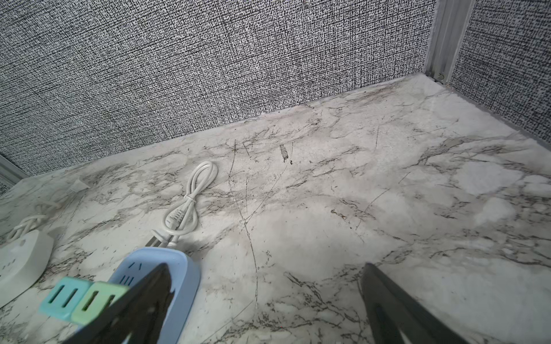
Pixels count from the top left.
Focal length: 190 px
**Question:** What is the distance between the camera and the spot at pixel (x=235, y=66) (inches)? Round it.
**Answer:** 17 in

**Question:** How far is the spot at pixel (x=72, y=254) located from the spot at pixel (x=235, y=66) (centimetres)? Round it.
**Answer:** 43 cm

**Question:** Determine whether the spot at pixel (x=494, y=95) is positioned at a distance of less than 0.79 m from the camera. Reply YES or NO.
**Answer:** YES

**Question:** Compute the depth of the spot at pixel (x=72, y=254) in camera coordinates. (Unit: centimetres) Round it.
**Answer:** 30 cm

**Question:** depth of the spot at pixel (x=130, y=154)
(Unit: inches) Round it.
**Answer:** 20 in

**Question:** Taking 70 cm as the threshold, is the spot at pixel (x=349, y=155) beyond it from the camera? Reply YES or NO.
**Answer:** NO

